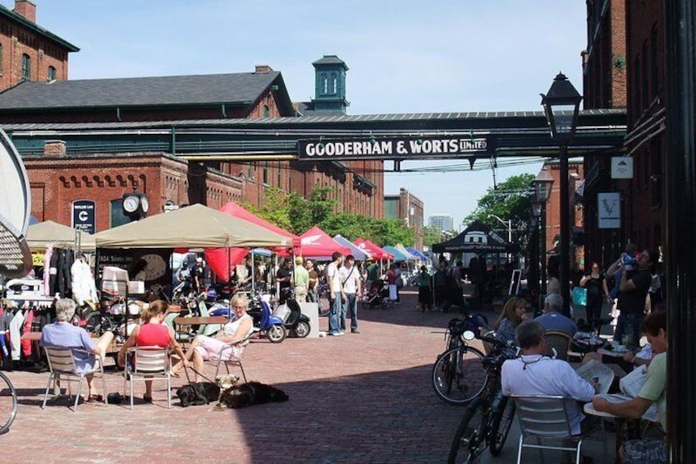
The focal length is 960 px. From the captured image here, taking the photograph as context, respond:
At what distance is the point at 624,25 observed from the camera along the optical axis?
39125 mm

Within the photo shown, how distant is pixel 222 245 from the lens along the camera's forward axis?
62.8 ft

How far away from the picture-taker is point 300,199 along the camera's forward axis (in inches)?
2414

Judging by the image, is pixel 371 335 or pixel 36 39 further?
pixel 36 39

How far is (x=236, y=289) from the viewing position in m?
25.9

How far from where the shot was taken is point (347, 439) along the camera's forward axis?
31.7 feet

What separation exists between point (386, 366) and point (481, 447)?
8281 mm

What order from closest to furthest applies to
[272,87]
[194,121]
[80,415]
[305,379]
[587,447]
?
[587,447] < [80,415] < [305,379] < [194,121] < [272,87]

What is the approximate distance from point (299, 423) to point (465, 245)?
24802 millimetres

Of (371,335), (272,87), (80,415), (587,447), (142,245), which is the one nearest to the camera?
(587,447)

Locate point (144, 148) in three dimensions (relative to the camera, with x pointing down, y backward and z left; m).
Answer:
(-3.61, -41.38, 8.80)

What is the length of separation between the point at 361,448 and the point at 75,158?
35.0 meters

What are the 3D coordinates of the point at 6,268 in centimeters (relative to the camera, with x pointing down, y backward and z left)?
(33, -853, 303)

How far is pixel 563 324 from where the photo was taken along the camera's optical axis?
10.7 m

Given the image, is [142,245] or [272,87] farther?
[272,87]

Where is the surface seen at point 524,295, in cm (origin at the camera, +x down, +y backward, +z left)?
(168, -2555, -469)

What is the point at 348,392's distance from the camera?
13.1 metres

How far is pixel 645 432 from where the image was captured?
6758 mm

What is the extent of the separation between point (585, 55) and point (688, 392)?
5627 centimetres

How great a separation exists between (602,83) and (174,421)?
37660 mm

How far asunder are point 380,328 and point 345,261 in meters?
2.95

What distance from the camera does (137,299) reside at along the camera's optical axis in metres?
21.9

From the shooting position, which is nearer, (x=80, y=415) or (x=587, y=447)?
(x=587, y=447)
